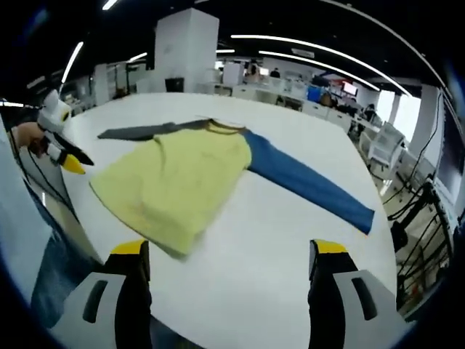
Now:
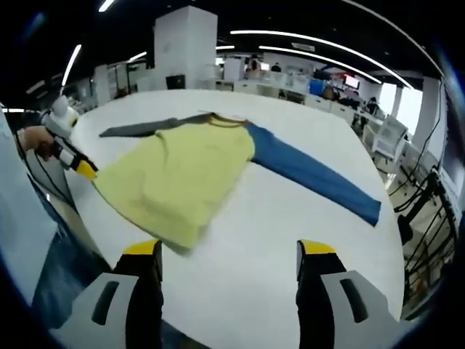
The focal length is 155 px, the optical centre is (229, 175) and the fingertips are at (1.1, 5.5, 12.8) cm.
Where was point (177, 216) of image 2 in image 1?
[175, 223]
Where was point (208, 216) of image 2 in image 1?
[204, 223]
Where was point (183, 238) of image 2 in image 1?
[179, 244]
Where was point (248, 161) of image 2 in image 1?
[244, 169]
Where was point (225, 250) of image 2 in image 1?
[221, 256]
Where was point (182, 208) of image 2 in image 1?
[179, 215]
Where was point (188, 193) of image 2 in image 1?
[185, 200]
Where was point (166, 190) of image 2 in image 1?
[164, 196]
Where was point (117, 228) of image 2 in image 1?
[114, 232]
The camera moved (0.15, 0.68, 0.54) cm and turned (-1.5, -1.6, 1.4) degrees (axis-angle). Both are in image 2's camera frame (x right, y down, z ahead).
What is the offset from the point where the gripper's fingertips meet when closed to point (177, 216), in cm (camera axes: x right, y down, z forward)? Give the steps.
In image 1: (175, 223)
Lens distortion: small
With the camera's turn undone = (175, 223) rotated by (1.5, 1.6, -1.4) degrees = (181, 219)
Shift in x = 181 − 177 = 4 px, too small to triangulate
Estimated depth ≈ 18.7 cm
Right of the camera ≈ -6.6 cm
Down from the camera ≈ 5.4 cm
From the fingertips = (right, down, depth) − fingertips = (-6.6, 5.4, 18.7) − (1.1, 5.5, 12.8) = (-7.7, -0.1, 5.9) cm
Between the fingers? no
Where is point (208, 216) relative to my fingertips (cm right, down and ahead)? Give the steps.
In image 1: (204, 223)
Lens distortion: small
With the camera's turn undone = (204, 223) rotated by (1.5, 1.6, -1.4) degrees = (210, 219)
Shift in y = 219 − 216 = 3 px, too small to triangulate
Estimated depth ≈ 19.9 cm
Right of the camera ≈ -2.8 cm
Down from the camera ≈ 5.4 cm
From the fingertips = (right, down, depth) − fingertips = (-2.8, 5.4, 19.9) − (1.1, 5.5, 12.8) = (-3.9, -0.1, 7.1) cm
Between the fingers? no
